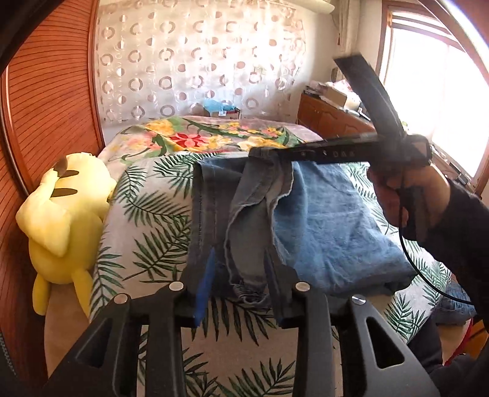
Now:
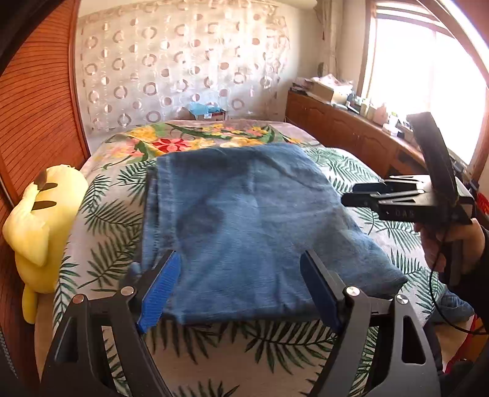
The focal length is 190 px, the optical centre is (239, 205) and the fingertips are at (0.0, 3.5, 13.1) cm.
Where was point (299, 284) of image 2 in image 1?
[342, 270]
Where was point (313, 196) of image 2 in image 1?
[344, 199]
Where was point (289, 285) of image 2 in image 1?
[336, 270]
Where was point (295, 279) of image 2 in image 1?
[339, 266]
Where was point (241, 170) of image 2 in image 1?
[286, 172]
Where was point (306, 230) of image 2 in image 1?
[341, 227]
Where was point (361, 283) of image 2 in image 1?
[385, 272]
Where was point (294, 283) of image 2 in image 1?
[339, 269]
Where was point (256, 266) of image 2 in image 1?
[309, 254]
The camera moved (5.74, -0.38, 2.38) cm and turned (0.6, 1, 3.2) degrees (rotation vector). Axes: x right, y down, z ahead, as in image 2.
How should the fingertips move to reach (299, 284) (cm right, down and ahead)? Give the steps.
Same point in image 1: (342, 270)
Lens distortion: too large to triangulate
Depth by eye ≈ 14.5 cm
Right of the camera ≈ 5.0 cm
Down from the camera ≈ 6.7 cm
From the fingertips = (right, down, depth) - fingertips = (5.0, 6.7, 14.5) - (0.0, 3.5, 13.1) = (5.0, 3.2, 1.4) cm
Between the fingers? no
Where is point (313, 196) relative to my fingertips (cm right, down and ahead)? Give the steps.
Same point in image 1: (344, 199)
Lens distortion: too large to triangulate
Depth by eye ≈ 23.7 cm
Right of the camera ≈ 9.6 cm
Down from the camera ≈ -1.3 cm
From the fingertips = (right, down, depth) - fingertips = (9.6, -1.3, 23.7) - (0.0, 3.5, 13.1) = (9.6, -4.8, 10.6) cm
Between the fingers? no
